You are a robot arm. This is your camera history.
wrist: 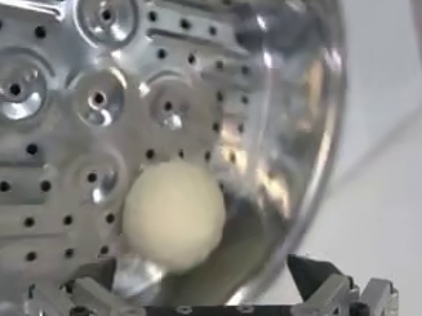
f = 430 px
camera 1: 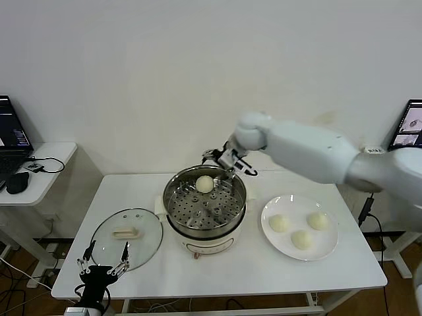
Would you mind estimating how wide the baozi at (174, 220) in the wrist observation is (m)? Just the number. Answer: 0.072
